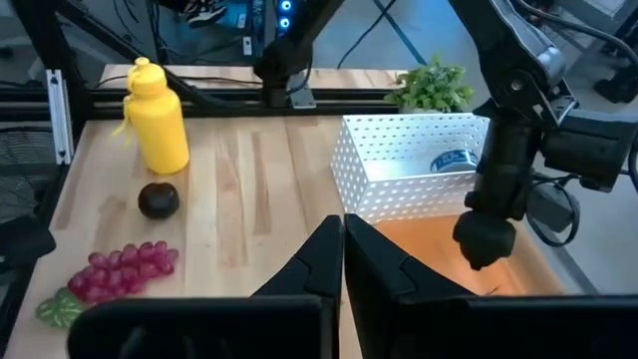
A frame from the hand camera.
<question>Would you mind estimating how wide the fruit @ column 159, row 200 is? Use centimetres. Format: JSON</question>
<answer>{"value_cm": 5.5}</answer>
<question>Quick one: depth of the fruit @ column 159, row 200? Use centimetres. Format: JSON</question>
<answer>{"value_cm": 46.8}</answer>
